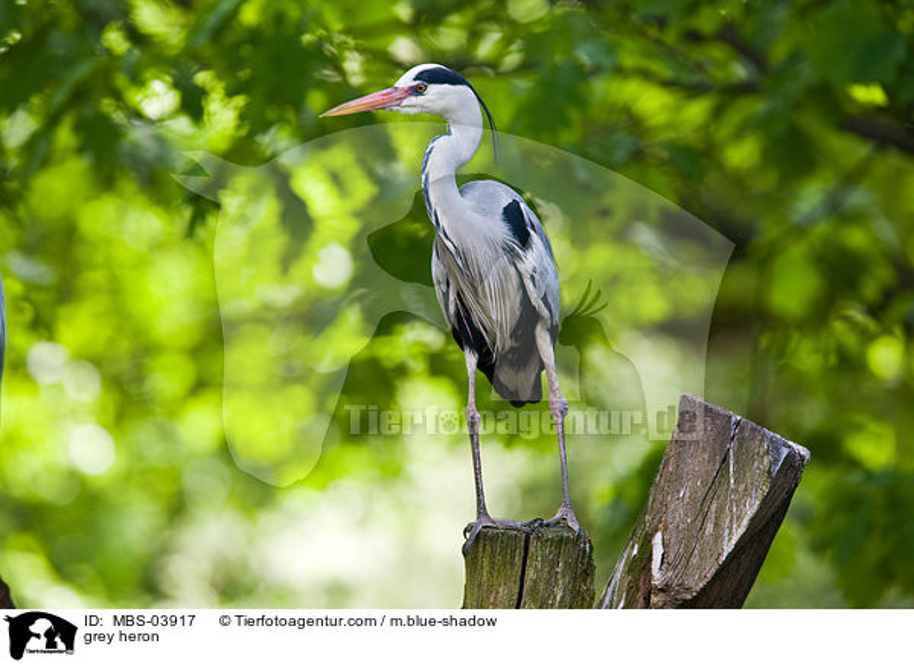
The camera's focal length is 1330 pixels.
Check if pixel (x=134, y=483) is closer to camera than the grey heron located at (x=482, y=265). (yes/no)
no
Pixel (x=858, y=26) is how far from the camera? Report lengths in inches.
The camera is separated from pixel (x=858, y=26) by 94.6 inches.
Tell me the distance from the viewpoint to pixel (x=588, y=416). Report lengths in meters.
Along the camera's viewing axis, pixel (x=588, y=416) is 2.121 meters out.
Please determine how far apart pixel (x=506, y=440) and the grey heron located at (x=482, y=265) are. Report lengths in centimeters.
Pixel (x=506, y=440) and the grey heron located at (x=482, y=265) are 31.1 centimeters apart.
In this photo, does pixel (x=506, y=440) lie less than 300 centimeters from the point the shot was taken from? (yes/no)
yes
